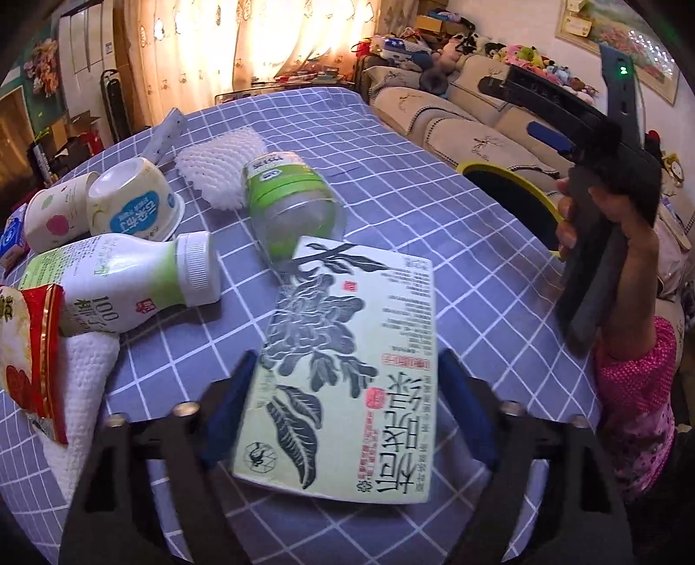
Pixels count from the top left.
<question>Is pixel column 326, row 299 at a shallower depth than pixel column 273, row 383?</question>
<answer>no</answer>
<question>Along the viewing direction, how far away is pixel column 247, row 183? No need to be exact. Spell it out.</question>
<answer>fifteen centimetres</answer>
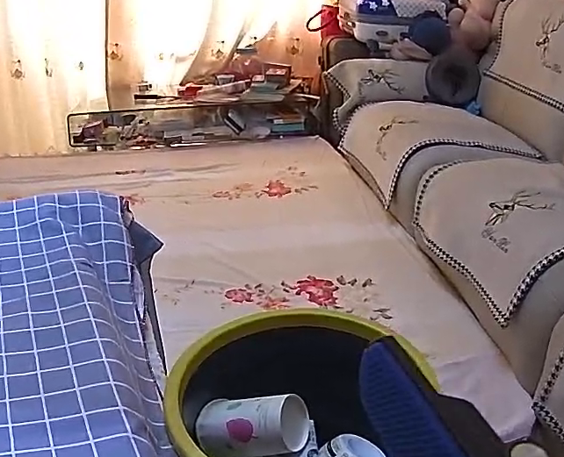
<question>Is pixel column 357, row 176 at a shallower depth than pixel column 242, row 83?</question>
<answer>yes</answer>
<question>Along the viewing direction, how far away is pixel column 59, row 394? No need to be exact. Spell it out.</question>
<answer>thirty-five centimetres</answer>
